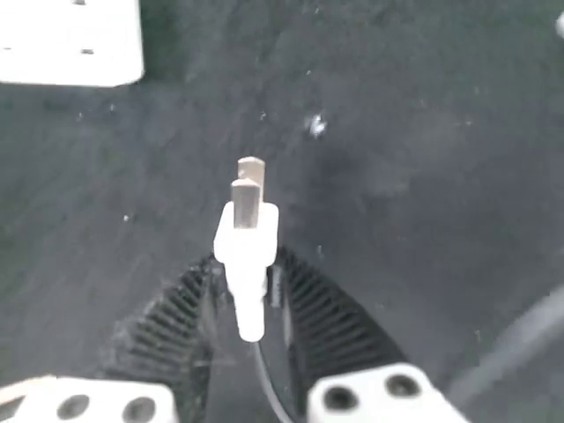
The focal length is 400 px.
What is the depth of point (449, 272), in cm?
16.3
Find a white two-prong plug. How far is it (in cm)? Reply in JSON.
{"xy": [248, 225], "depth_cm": 11.4}
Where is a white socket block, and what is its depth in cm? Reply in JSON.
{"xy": [70, 43], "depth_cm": 10.9}
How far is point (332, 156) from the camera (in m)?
0.143
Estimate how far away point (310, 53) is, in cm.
12.9
